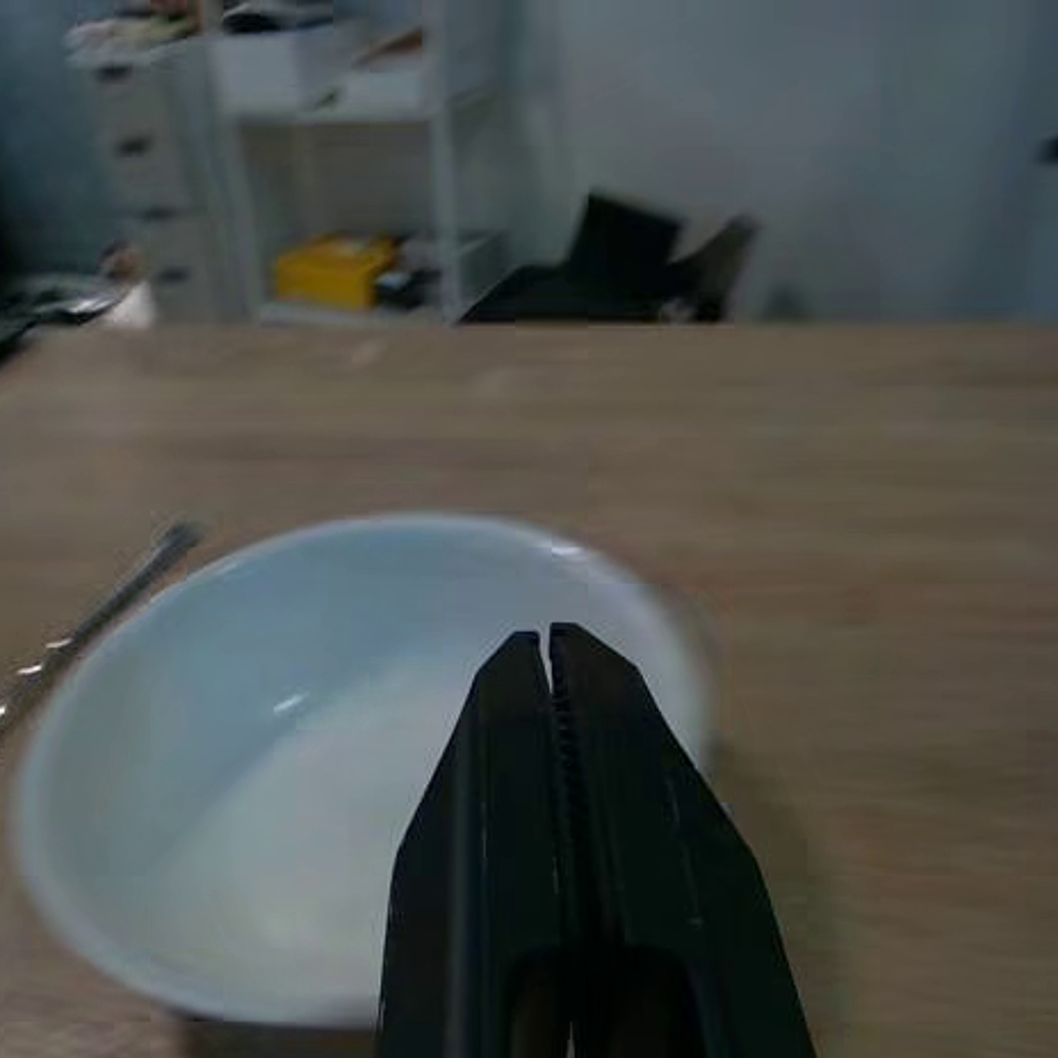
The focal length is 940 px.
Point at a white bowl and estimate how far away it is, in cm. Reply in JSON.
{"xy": [226, 769], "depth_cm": 25.2}
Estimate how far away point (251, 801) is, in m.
0.249
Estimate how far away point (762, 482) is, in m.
0.367
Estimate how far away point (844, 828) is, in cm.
23.4
